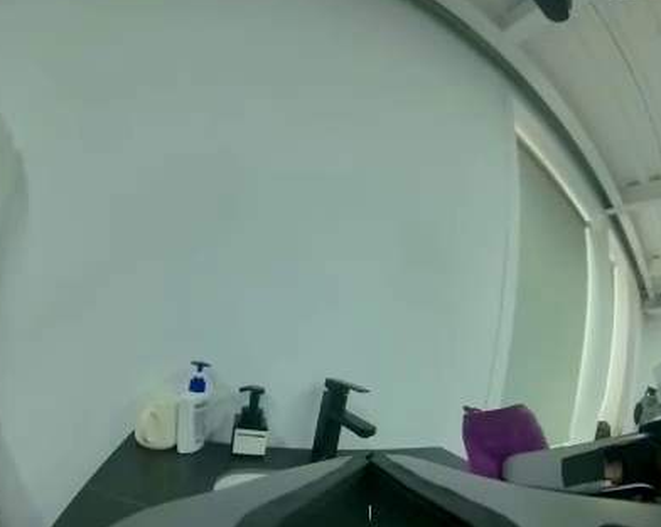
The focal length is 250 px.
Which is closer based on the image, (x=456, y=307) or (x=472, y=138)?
(x=456, y=307)

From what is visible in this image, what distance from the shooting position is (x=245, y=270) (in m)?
0.551

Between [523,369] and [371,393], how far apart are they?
1111 mm

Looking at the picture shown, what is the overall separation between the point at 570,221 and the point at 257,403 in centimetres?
255.9

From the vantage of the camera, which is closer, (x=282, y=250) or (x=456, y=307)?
(x=282, y=250)

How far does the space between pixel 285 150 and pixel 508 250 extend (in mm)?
877

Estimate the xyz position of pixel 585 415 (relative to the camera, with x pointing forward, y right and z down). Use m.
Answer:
(1.273, 2.173, 1.150)

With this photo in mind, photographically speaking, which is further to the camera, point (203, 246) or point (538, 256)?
point (538, 256)

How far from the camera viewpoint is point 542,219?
1.409 meters

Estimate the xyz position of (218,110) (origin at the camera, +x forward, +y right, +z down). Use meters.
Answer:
(0.607, -0.279, -0.393)

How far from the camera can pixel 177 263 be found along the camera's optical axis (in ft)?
1.662

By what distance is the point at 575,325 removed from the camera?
145.3 centimetres

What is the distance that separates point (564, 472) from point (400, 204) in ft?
2.352

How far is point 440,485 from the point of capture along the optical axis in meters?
0.057

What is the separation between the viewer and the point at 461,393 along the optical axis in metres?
0.680

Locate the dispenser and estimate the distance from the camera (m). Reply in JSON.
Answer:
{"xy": [252, 423], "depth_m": 0.431}

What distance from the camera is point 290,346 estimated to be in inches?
21.42

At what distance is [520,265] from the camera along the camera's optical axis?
1.199 metres
